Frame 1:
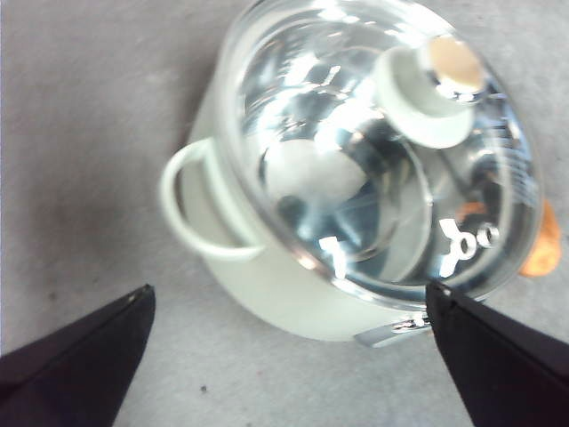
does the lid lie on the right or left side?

right

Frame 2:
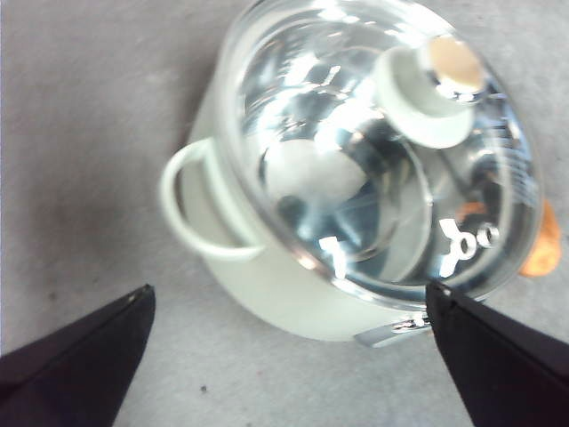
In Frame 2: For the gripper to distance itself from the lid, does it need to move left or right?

left

